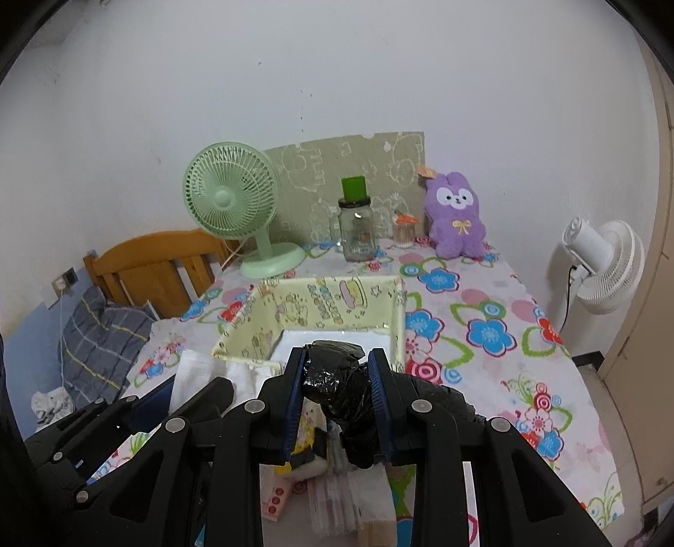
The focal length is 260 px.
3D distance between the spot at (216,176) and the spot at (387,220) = 44 cm
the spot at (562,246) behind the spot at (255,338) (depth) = 30 cm
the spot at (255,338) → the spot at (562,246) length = 91 cm
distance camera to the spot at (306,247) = 72 cm
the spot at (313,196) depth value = 69 cm
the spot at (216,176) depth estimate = 45 cm
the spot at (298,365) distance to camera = 11 cm
